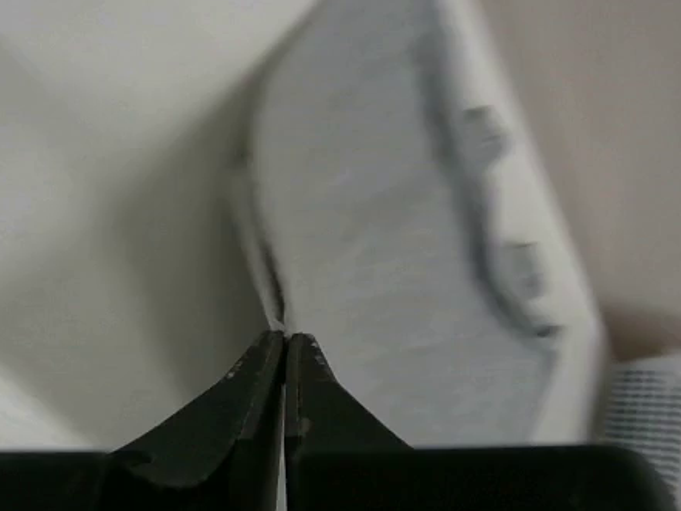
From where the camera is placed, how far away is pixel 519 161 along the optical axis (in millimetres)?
474

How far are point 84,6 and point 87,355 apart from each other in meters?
0.115

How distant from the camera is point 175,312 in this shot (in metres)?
0.224

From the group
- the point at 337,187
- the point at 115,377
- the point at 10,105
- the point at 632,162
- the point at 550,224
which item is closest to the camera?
the point at 10,105

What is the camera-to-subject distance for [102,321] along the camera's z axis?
0.656 ft

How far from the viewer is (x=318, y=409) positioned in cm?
9.3

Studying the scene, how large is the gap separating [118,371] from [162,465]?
0.148 metres

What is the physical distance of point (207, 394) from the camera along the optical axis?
0.100 m

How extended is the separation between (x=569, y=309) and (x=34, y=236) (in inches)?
19.92

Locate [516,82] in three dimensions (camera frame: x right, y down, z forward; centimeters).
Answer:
(13.2, -13.0, 46.7)

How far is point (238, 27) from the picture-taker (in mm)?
247

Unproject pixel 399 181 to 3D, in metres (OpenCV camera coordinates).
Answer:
(0.037, -0.047, 0.388)

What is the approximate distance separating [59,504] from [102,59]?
198 millimetres

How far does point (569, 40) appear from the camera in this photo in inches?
19.84

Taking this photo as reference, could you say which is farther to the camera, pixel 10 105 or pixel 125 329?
pixel 125 329

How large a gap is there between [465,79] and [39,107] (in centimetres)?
29.0

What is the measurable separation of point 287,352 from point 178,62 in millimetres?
144

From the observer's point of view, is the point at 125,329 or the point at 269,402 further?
the point at 125,329

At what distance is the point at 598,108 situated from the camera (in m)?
0.546

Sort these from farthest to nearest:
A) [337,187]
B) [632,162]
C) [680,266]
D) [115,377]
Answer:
1. [680,266]
2. [632,162]
3. [337,187]
4. [115,377]

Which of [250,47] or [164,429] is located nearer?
[164,429]

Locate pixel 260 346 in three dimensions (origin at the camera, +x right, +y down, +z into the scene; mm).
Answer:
(-18, 20, 130)

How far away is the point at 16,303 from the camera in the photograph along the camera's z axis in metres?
0.177
